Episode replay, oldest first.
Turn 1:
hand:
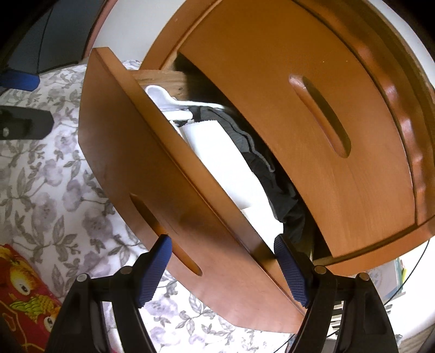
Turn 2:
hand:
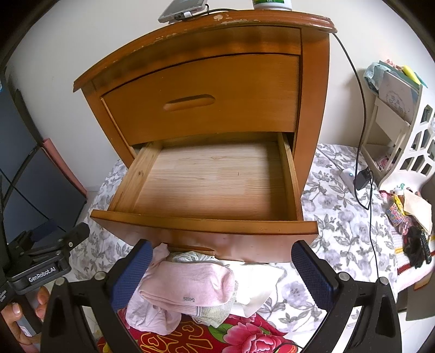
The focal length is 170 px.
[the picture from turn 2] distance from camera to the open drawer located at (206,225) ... 20.2 centimetres.
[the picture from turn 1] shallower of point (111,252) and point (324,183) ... Point (324,183).
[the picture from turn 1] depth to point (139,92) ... 8.7 centimetres.
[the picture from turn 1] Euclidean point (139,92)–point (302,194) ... 19.2 centimetres.
